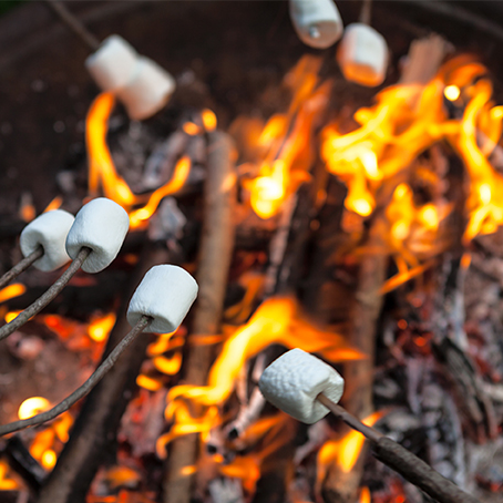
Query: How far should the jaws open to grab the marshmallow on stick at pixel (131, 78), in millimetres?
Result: About 30 mm
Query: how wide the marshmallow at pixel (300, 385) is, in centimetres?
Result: About 2.6 cm
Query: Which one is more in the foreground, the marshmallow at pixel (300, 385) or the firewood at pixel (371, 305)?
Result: The marshmallow
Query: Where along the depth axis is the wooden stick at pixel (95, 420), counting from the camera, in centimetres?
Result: About 42.3 cm
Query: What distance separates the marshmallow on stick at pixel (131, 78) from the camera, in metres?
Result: About 0.484 m
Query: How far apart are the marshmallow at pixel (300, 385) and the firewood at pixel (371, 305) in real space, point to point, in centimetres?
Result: About 13.7 cm
